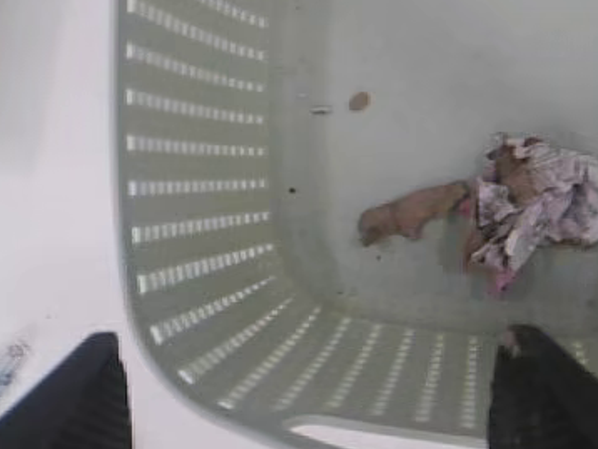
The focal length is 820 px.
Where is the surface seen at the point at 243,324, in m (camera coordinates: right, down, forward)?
(-0.015, 0.028, 0.228)

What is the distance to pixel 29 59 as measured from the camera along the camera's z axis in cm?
29.8

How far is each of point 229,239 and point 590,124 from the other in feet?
0.379

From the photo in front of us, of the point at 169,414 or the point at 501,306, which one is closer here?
the point at 501,306

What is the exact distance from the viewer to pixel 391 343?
0.248 meters

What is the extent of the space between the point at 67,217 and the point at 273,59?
0.095m

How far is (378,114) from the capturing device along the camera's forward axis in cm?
26.5

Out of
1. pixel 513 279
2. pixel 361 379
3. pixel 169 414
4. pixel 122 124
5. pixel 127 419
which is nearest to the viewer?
pixel 127 419

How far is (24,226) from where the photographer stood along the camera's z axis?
0.986ft

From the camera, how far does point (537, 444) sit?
0.100 metres

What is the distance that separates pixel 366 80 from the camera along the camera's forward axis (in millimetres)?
266

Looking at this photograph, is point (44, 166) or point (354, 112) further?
point (44, 166)

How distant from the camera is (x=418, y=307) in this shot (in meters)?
0.262

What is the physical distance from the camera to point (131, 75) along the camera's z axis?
0.196 m

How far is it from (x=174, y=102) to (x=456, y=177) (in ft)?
0.312

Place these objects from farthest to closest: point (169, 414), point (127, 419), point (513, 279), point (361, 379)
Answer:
point (169, 414), point (513, 279), point (361, 379), point (127, 419)

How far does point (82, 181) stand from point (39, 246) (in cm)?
2.9

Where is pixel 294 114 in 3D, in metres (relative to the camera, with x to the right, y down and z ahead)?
(-0.001, -0.037, 0.271)

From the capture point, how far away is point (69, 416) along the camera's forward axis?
0.095 m

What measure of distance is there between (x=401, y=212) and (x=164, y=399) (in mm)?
107

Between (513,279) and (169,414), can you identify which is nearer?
(513,279)

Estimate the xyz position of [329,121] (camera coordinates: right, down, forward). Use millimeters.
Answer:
(10, -34, 269)

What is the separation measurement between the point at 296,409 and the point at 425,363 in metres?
0.052
